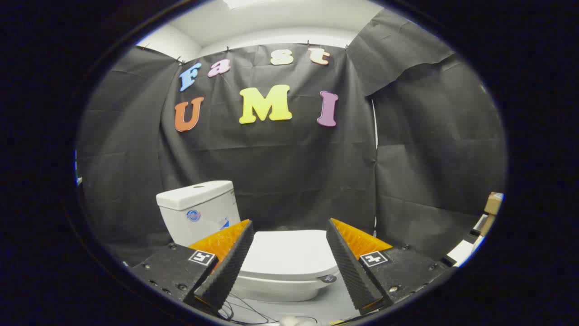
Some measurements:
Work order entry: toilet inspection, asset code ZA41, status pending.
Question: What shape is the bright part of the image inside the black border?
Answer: It is a rounded oval.

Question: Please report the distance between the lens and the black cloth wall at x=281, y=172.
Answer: 1072 millimetres.

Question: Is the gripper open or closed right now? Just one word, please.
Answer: Open

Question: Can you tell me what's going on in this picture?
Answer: A wide-angle view past a gripper's two fingers shows a white toilet in front of black cloth hung with colourful letters spelling "Fast UMI".

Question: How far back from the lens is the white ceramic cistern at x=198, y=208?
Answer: 362 millimetres.

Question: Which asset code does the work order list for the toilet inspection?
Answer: The work order lists asset code ZA41.

